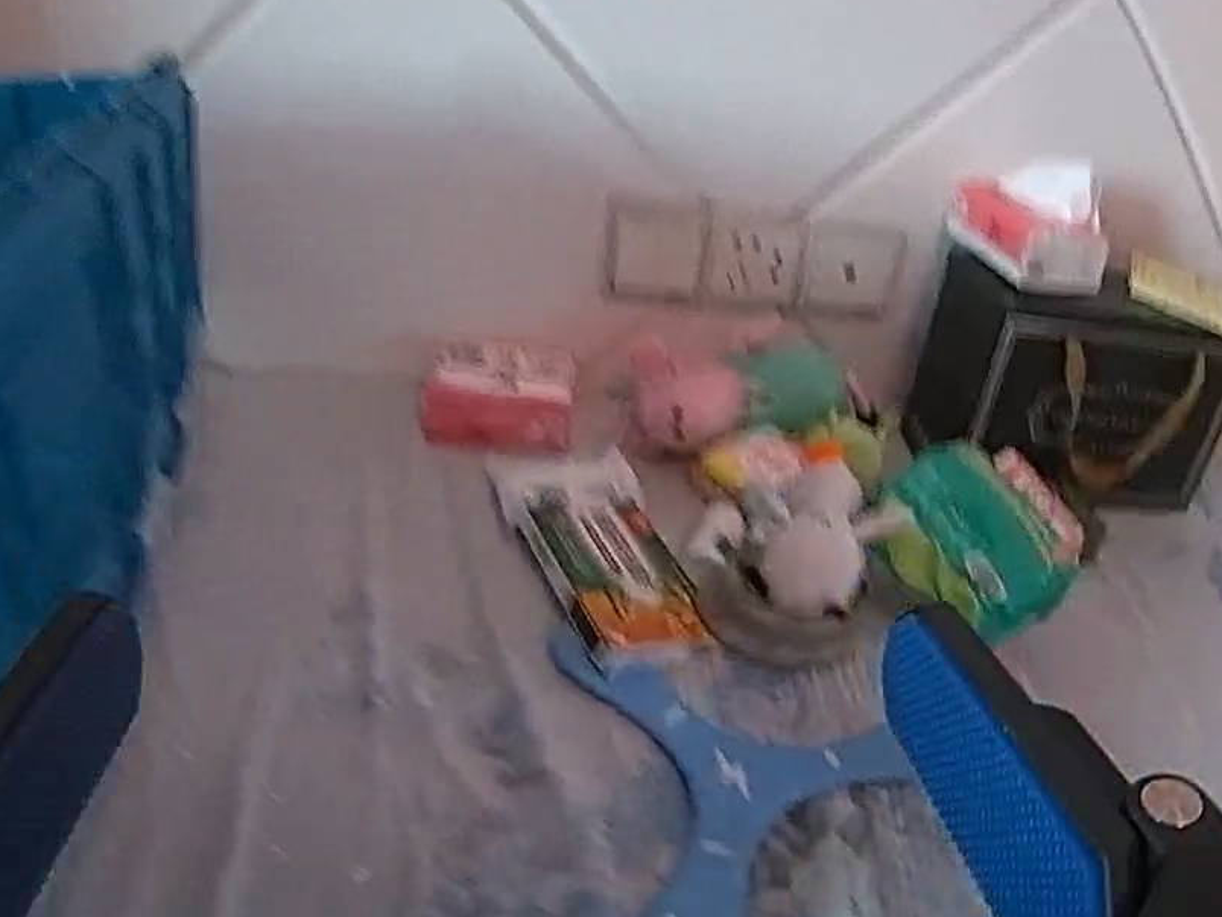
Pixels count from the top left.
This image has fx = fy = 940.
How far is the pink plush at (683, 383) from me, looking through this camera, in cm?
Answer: 69.6 cm.
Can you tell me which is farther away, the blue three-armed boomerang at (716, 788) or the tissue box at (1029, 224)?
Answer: The tissue box.
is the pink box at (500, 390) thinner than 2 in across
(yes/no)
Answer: No.
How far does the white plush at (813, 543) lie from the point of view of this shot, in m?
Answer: 0.524 m.
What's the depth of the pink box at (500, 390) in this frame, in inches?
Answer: 28.2 in.
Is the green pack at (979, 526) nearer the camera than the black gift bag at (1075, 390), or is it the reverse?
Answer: The green pack.
